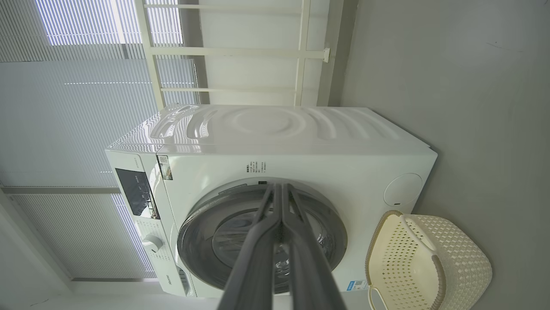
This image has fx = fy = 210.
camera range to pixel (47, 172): 157.3 centimeters
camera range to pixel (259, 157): 48.1 centimeters
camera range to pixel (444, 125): 51.8 centimeters
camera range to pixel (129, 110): 140.5 centimeters
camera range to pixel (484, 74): 41.1 centimeters
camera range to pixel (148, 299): 202.3 centimeters
